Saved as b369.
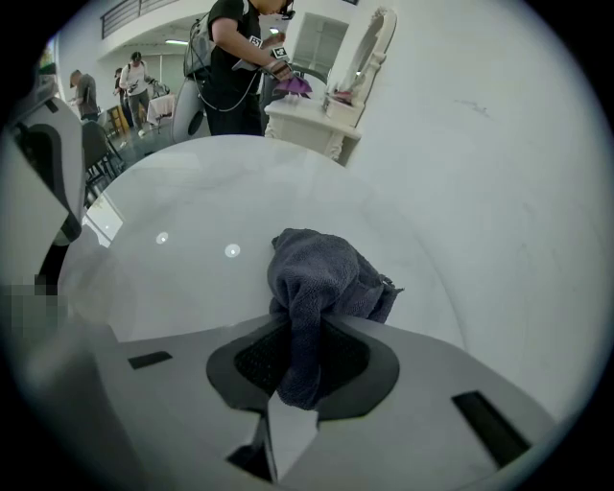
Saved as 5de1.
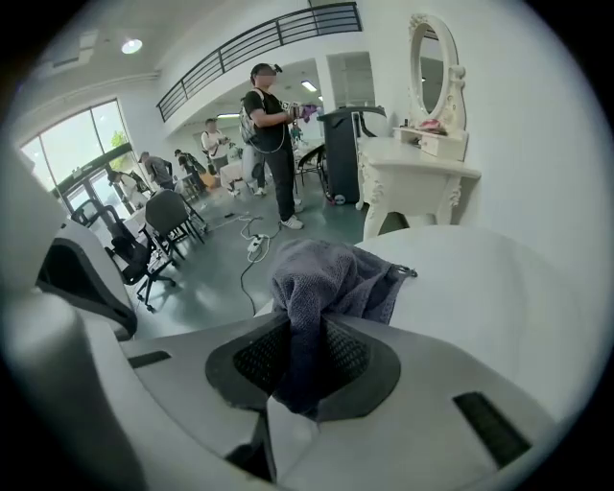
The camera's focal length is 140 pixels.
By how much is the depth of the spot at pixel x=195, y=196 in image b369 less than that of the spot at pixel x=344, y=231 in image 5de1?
124.2 centimetres
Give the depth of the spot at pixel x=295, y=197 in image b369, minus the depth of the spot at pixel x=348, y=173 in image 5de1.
-130.7 centimetres
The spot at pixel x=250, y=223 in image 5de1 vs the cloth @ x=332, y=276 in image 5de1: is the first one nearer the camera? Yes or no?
No
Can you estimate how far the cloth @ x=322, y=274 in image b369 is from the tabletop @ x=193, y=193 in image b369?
19.1 centimetres
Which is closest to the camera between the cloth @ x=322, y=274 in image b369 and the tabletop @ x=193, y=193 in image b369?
The cloth
